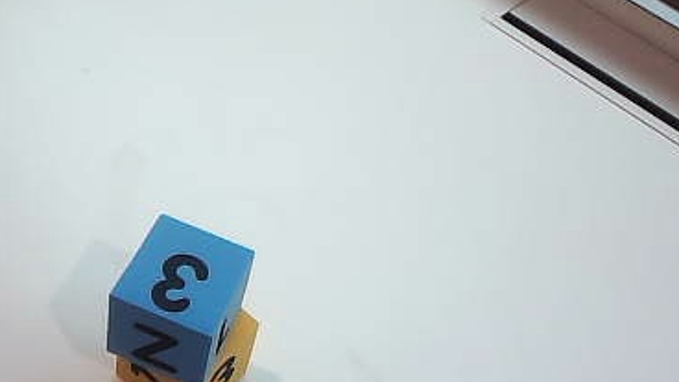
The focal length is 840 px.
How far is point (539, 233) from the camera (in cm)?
57.1
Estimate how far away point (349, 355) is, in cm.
47.8
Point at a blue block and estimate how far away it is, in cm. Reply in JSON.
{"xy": [178, 296], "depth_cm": 37.1}
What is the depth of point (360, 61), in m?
0.668
